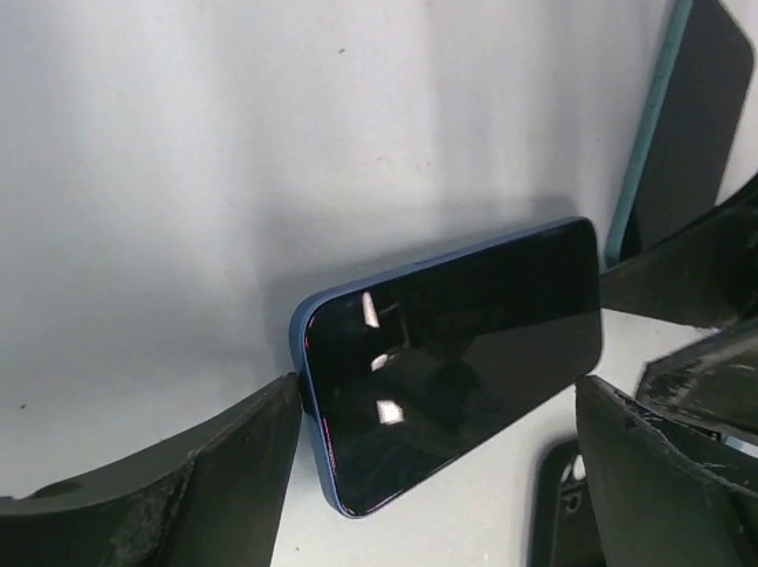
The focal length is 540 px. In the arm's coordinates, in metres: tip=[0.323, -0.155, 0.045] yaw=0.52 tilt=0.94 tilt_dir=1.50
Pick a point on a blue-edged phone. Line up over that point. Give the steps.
Blue-edged phone: at (418, 359)
Where the gripper would land: (392, 364)
Gap right in the image ~ 0.010 m
Gap up in the image ~ 0.000 m
Image right, in the arm's axes = (cos(yaw), sin(yaw)) = (cos(0.52), sin(0.52)) = (0.868, 0.497)
Image up, in the arm's axes = (-sin(yaw), cos(yaw)) = (-0.497, 0.868)
Move = gap right * image right + gap up * image up = 0.010 * (0.868, 0.497) + 0.000 * (-0.497, 0.868) = (0.009, 0.005) m
Goal = tip + move = (0.323, -0.155) + (0.009, 0.005) = (0.332, -0.150) m
Length of the move = sqrt(0.009**2 + 0.005**2) = 0.010 m
Already lined up (within 0.02 m)? 0.010 < 0.02, so yes
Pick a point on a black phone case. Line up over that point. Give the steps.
Black phone case: at (568, 564)
Where the gripper would land: (392, 364)
Gap right in the image ~ 0.104 m
Gap up in the image ~ -0.117 m
Image right, in the arm's axes = (cos(yaw), sin(yaw)) = (cos(0.52), sin(0.52)) = (0.868, 0.497)
Image up, in the arm's axes = (-sin(yaw), cos(yaw)) = (-0.497, 0.868)
Move = gap right * image right + gap up * image up = 0.104 * (0.868, 0.497) + (-0.117) * (-0.497, 0.868) = (0.148, -0.050) m
Goal = tip + move = (0.323, -0.155) + (0.148, -0.050) = (0.471, -0.205) m
Length of the move = sqrt(0.148**2 + (-0.050)**2) = 0.156 m
Already lined up (within 0.02 m)? 0.156 >= 0.02, so no
